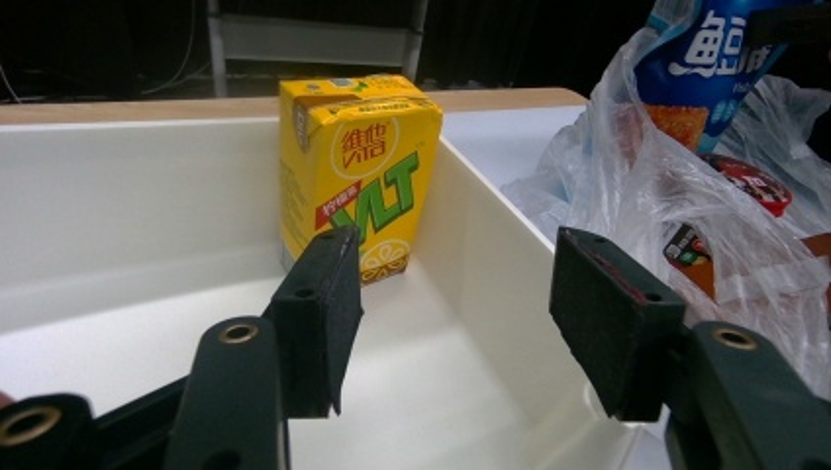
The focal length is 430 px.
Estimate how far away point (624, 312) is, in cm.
7.3
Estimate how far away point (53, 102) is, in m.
1.444
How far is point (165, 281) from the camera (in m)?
0.220
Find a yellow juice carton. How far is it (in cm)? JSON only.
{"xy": [359, 167], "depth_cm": 18.7}
